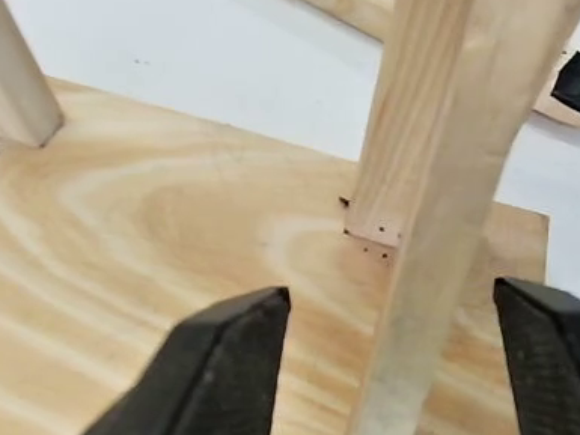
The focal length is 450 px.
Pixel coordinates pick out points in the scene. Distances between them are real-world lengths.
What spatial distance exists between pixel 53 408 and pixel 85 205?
6.5cm

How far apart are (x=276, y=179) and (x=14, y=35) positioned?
0.09 metres

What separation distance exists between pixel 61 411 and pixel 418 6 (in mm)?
132

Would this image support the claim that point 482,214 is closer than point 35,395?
Yes

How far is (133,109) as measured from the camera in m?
0.19

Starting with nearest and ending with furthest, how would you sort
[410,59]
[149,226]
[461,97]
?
[461,97], [410,59], [149,226]

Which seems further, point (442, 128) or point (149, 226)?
point (149, 226)

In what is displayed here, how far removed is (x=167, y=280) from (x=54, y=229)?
40 mm

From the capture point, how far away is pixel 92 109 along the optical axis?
7.39 inches

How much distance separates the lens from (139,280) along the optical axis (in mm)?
147

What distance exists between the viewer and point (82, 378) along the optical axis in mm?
131

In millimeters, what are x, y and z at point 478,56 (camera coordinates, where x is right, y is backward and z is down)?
(26, -62, -22)

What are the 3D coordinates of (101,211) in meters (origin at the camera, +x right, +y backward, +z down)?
(-0.060, -0.162, -0.001)

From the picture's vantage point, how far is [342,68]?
0.791 ft

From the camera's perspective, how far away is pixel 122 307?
0.14 meters

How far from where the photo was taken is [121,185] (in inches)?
6.60

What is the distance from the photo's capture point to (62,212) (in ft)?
0.53

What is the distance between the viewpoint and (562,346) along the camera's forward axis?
0.195 feet

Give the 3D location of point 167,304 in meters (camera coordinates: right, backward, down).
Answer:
(-0.036, -0.142, 0.027)

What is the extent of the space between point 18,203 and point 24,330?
1.76 inches

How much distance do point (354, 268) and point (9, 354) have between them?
0.10 m

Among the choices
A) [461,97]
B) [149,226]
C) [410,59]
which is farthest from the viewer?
[149,226]
